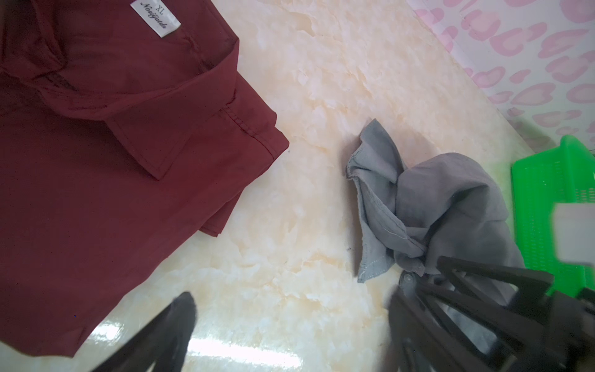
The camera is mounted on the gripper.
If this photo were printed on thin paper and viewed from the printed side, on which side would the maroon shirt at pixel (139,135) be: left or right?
left
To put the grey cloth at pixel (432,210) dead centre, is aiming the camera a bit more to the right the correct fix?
yes
